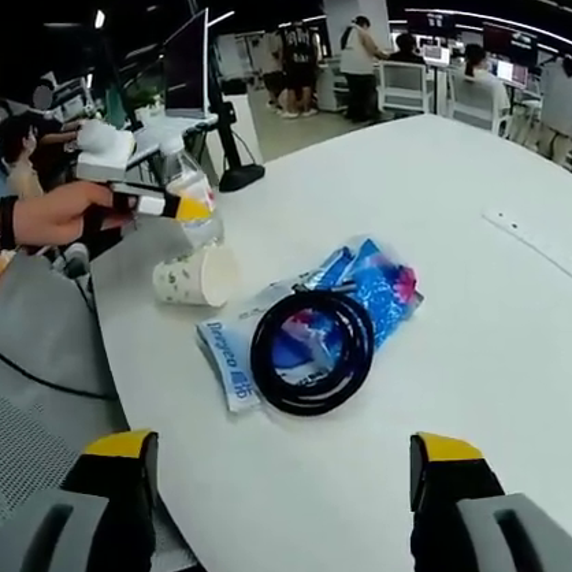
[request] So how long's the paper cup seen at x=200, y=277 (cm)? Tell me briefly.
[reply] The estimate for the length of the paper cup seen at x=200, y=277 is 10.3 cm.
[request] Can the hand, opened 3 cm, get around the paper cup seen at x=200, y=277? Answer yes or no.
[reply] no
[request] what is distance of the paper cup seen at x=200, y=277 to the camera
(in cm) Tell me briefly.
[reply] From the viewpoint of this photo, the paper cup seen at x=200, y=277 is 30.2 cm away.
